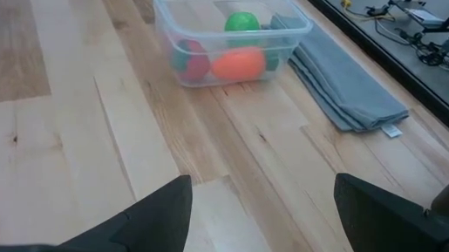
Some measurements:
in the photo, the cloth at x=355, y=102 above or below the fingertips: above
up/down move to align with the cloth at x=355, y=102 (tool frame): 1.4 inches down
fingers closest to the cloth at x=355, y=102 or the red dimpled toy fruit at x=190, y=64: the red dimpled toy fruit
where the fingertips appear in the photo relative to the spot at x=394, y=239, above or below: above
